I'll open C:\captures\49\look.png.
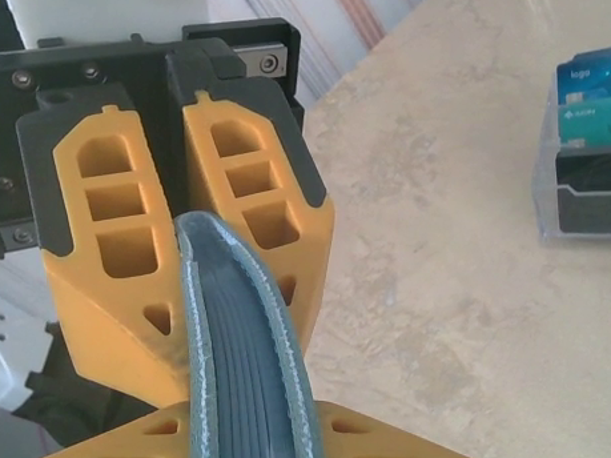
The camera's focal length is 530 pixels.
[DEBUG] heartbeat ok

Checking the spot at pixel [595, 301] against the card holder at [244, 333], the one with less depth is the card holder at [244, 333].
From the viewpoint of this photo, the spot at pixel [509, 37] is 574 mm away.
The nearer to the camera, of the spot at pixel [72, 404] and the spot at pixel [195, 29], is the spot at pixel [195, 29].
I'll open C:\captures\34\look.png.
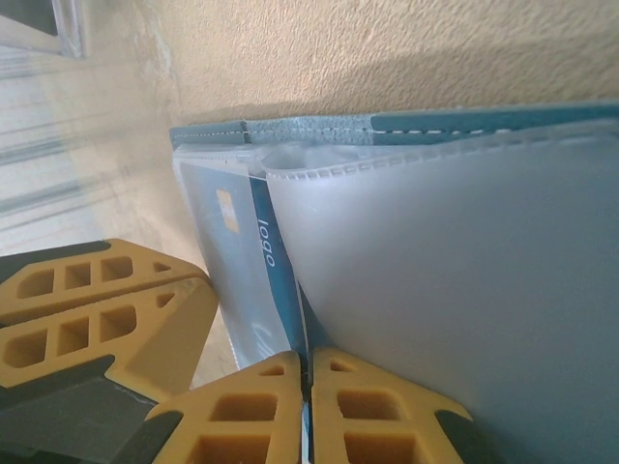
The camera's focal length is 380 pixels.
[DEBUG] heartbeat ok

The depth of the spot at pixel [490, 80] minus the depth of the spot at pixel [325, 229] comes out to -22 mm.
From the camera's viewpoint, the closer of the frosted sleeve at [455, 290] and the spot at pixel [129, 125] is the frosted sleeve at [455, 290].
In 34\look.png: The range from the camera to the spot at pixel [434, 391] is 70 mm.
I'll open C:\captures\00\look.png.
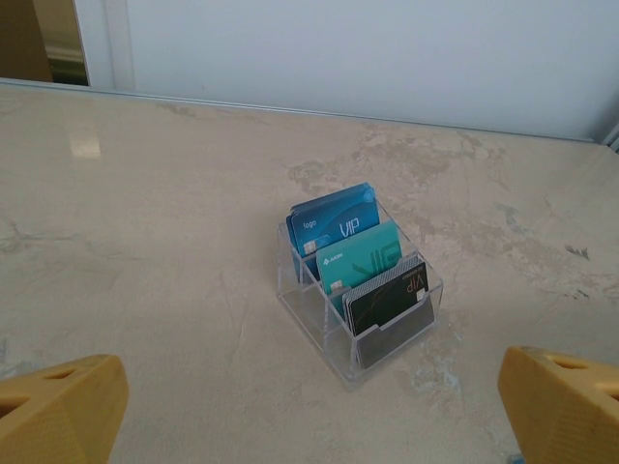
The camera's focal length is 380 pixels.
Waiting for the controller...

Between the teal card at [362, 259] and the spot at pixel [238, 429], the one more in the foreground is the spot at pixel [238, 429].
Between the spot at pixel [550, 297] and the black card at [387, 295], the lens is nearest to the black card at [387, 295].
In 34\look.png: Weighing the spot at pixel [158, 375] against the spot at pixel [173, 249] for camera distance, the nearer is the spot at pixel [158, 375].
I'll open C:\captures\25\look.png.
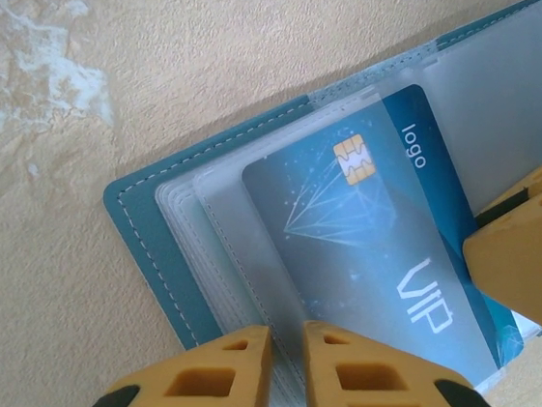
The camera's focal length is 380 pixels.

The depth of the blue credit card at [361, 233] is 97 mm.
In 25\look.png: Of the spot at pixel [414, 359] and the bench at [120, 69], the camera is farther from the bench at [120, 69].
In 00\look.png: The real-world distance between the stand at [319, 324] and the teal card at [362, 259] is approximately 62 mm.
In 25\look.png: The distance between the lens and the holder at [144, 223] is 93 mm.
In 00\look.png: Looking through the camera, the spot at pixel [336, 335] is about 264 mm away.
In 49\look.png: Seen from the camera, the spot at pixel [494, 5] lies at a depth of 623 mm.
